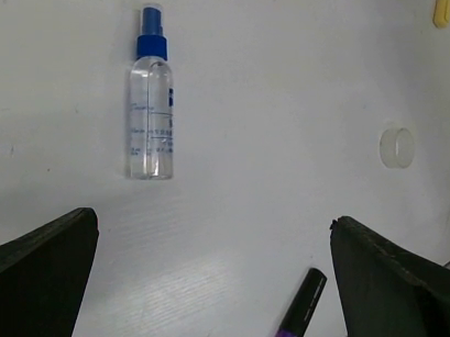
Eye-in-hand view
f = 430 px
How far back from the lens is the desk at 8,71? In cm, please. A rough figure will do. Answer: Around 28cm.
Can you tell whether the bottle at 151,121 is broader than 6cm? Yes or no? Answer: No.
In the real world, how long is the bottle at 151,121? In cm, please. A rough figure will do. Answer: Around 13cm.
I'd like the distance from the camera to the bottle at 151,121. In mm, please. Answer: Around 312mm.
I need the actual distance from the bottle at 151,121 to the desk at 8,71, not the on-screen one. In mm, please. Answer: Around 97mm.
